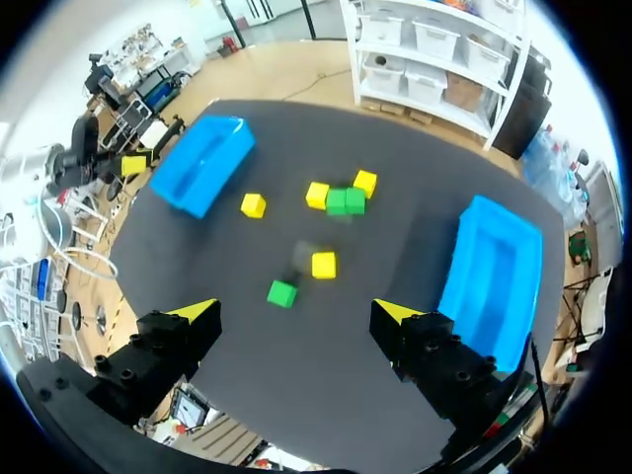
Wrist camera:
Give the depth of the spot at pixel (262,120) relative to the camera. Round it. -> 48 cm
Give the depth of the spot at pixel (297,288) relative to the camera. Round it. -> 31 cm
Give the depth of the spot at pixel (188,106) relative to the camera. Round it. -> 218 cm
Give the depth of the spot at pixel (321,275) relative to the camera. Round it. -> 28 cm
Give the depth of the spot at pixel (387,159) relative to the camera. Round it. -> 35 cm
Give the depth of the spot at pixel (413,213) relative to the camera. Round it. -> 31 cm
